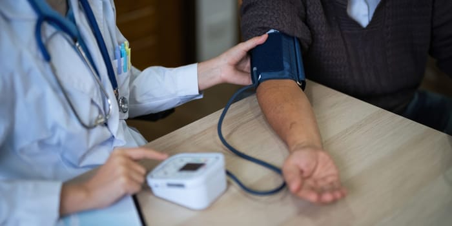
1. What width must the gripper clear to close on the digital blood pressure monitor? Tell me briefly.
The width of the digital blood pressure monitor is 0.10 m.
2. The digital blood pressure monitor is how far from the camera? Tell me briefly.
The digital blood pressure monitor sits 1.26 m from the camera.
